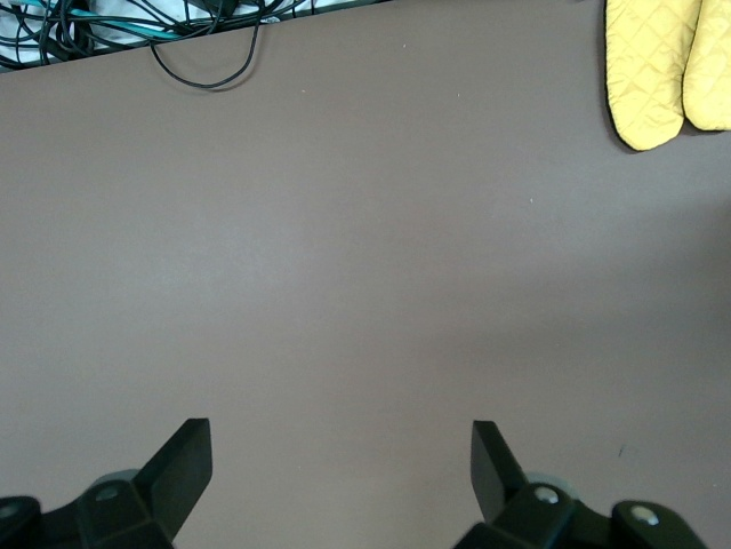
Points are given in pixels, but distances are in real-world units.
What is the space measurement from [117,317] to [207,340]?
0.451ft

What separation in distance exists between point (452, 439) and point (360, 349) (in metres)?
0.186

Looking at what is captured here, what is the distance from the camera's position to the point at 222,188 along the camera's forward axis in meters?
0.630

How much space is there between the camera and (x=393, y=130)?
24.45 inches

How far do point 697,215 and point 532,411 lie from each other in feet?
1.170

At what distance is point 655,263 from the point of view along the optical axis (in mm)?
616

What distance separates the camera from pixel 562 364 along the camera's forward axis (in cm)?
62.5

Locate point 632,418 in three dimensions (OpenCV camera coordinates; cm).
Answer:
(37.4, 19.7, 62.4)

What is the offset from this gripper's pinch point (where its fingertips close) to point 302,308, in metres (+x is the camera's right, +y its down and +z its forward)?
(-0.085, -0.021, 0.468)

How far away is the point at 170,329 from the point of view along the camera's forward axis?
639mm

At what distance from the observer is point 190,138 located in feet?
2.065

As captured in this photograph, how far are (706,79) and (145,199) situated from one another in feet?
2.561

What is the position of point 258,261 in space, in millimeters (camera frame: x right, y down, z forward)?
(-157, -26, 632)

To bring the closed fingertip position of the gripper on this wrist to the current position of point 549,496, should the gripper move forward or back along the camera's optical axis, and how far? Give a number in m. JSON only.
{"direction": "back", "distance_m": 0.062}

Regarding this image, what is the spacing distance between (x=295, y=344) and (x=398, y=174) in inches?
11.10

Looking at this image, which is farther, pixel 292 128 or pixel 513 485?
pixel 292 128

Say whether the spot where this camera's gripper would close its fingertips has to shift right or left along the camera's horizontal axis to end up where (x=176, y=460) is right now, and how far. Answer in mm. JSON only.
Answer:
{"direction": "left", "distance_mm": 44}

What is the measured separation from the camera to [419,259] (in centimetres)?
62.5

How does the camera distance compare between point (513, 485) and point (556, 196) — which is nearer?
point (513, 485)

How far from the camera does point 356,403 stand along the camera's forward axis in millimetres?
635

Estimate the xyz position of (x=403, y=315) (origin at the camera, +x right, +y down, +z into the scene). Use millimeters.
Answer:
(49, 50, 628)

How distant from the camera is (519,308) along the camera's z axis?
624 millimetres

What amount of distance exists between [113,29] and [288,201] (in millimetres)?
348

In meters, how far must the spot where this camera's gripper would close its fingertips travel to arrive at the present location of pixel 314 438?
0.507
